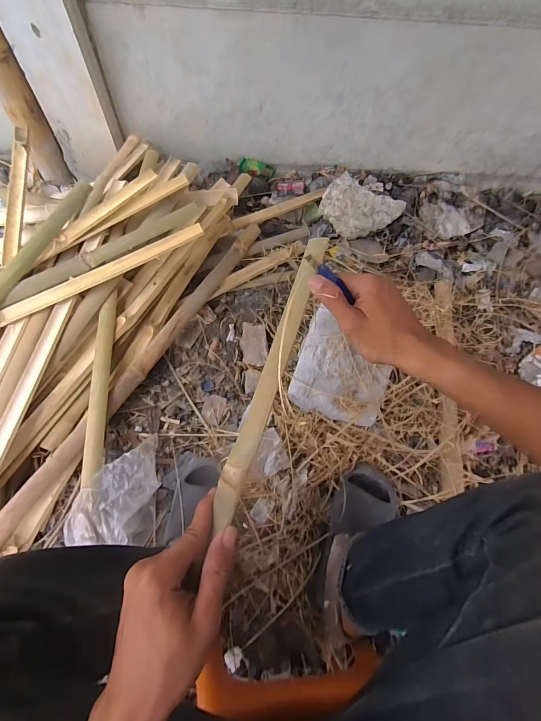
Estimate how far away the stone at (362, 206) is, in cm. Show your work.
Opposite edges: (326, 188), (392, 221)
Actual span ≈ 22.2 cm
Apparent span = √((392 - 326)² + (221 - 188)²) = 74 px
Focal length ≈ 340 px
Distance = focal length × actual span / apparent span = 340 × 22.2 / 74 = 102.0 cm
